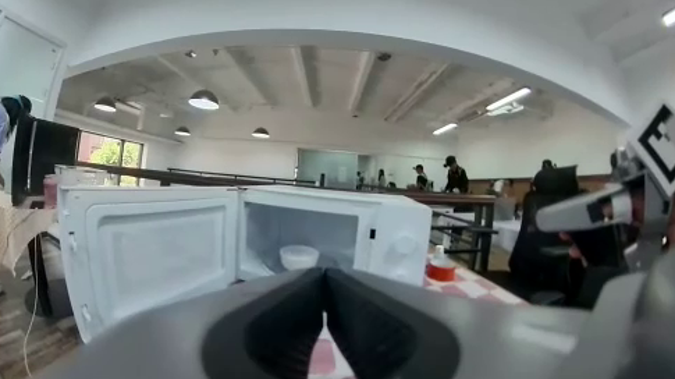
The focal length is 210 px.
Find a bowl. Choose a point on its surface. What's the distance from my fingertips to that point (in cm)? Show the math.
Where the fingertips would meet: at (331, 261), depth ≈ 11.0 cm
Bowl: at (299, 258), depth ≈ 48.0 cm
Ahead = object depth - fingertip depth = 48.0 - 11.0 = 37.0 cm
Right of the fingertips ≈ -4.8 cm
Down from the fingertips ≈ 17.3 cm
Distance = √(ahead² + right² + down²) = √(37.0² + (-4.8)² + 17.3²) = 41.1 cm
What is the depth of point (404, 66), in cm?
390.0
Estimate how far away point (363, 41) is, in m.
1.459
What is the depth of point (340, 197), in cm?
45.3
